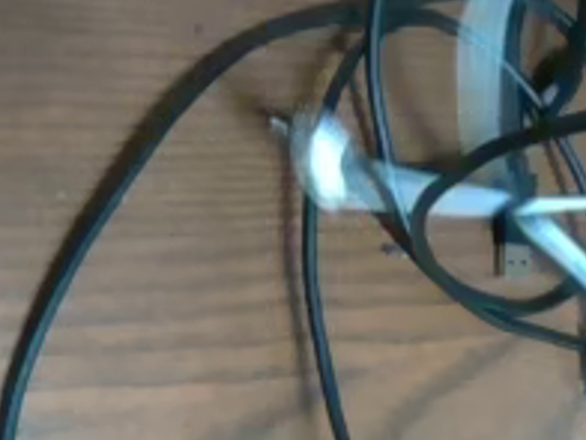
Seen from the camera, the surface at column 333, row 1 lies at a depth of 31.9 cm.
Looking through the camera, the surface at column 336, row 228 is about 31.4 cm away.
The distance from the camera to the surface at column 360, row 214 is 32.0 cm.
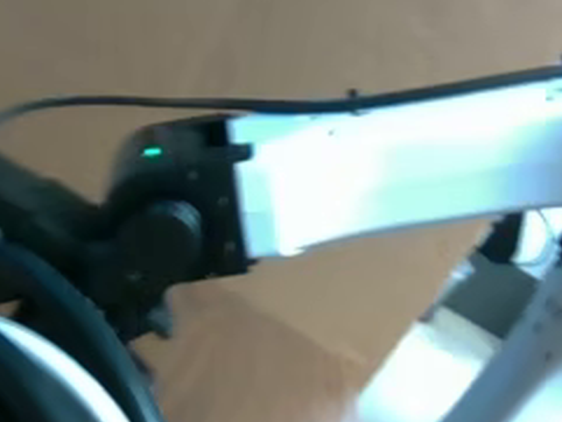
Seen from the camera, the surface at column 281, row 416 lies at a depth of 82.8 cm.
Looking through the camera, the surface at column 208, row 145 is about 32.7 cm away.
The distance from the camera to the surface at column 339, row 236 is 33.8 cm.
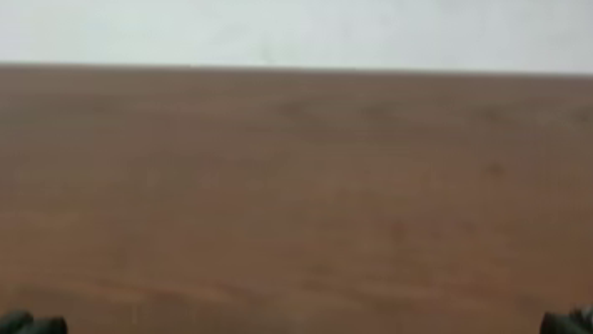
Seen from the camera, the surface at column 466, row 27 lies at a depth of 58.0 cm.
Looking through the camera, the surface at column 518, row 184 is about 42.7 cm away.
The distance from the camera to the surface at column 159, row 47 is 60.6 cm.
